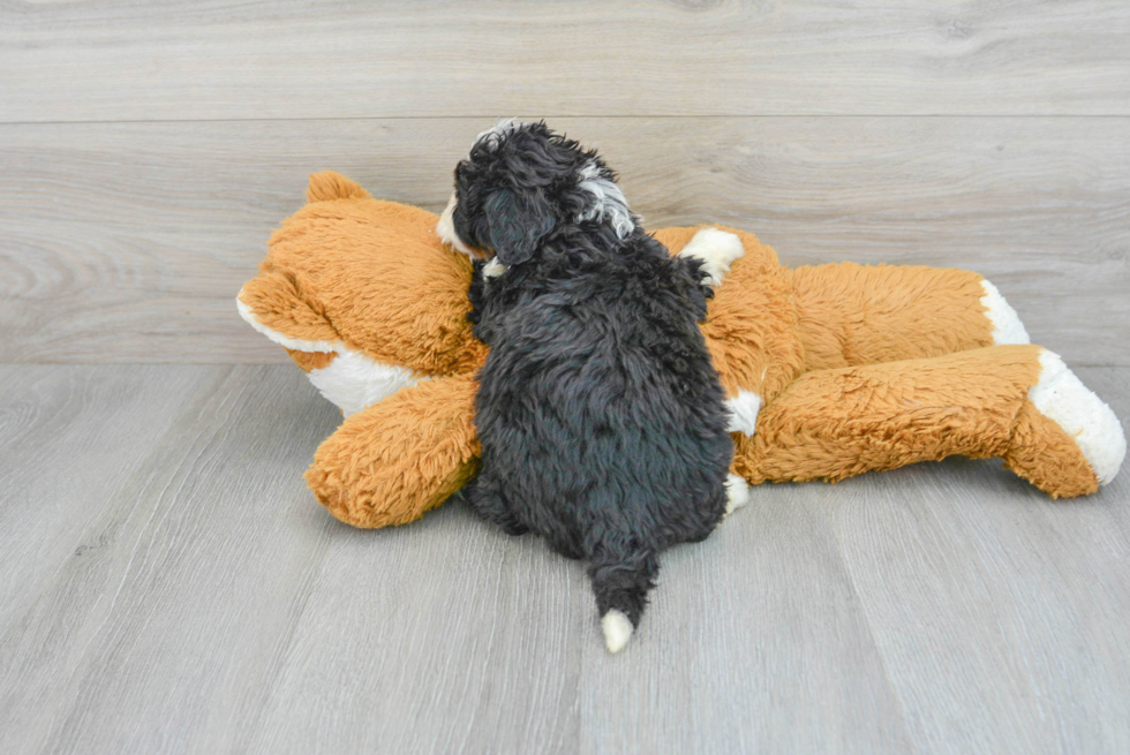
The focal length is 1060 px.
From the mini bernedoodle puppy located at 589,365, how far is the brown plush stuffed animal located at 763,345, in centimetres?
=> 14.3 centimetres.
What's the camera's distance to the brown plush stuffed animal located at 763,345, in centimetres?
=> 72.7 centimetres.
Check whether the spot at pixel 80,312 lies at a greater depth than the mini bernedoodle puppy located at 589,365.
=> Yep.
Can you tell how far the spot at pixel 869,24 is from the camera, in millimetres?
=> 783 millimetres.
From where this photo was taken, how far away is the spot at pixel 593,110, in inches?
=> 32.1 inches.
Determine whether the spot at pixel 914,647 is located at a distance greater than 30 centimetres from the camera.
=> Yep.
